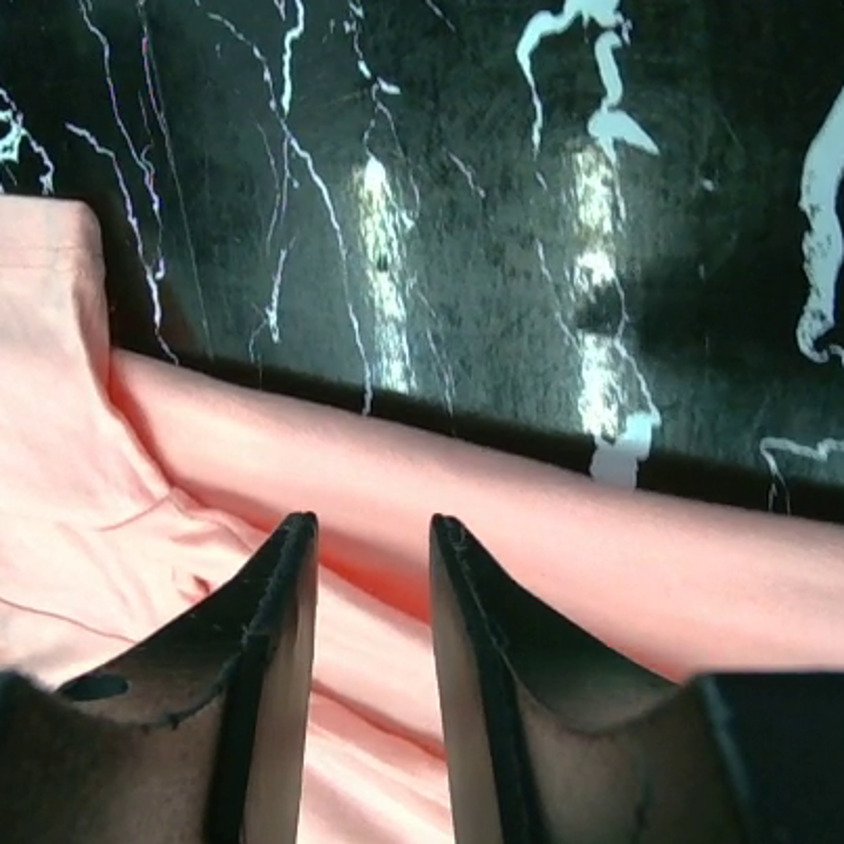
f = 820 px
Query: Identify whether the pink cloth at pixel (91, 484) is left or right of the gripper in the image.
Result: Left.
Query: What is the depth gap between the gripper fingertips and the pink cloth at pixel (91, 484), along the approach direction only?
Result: Around 8.5 cm.
